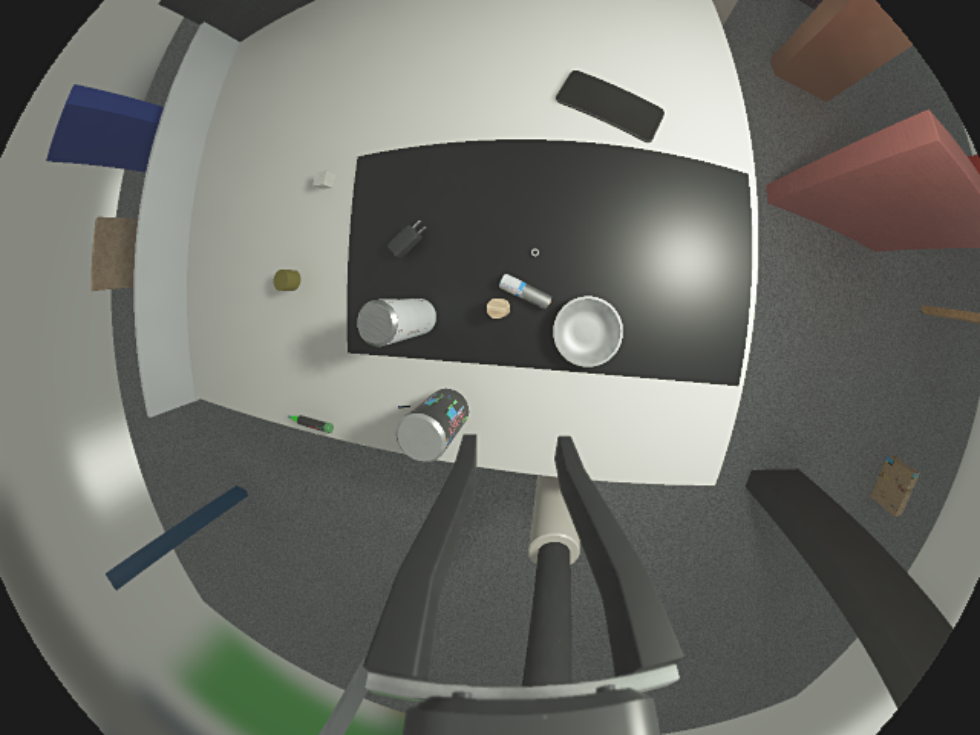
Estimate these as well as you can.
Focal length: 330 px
<question>how far do I still have to push forward to be even with the plug
Tell me briefly.</question>
<answer>Something like 13.1 inches.</answer>
<question>Robot, how far up or down in your own frame do you need to shift to line up with the battery? Tell me briefly.</question>
<answer>Just 0.8 inches up.</answer>
<question>What forward distance along the tool axis separates the fingertips from the can @ <395, 320>? Tell me briefly.</question>
<answer>7.9 inches from the fingertips.</answer>
